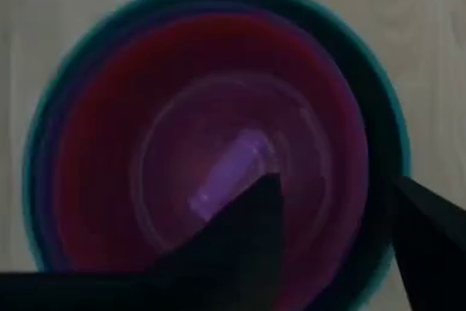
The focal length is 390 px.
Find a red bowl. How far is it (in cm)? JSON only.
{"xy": [219, 103], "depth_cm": 18.3}
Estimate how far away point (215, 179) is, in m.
0.182
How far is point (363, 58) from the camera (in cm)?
15.4
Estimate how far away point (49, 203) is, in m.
0.151
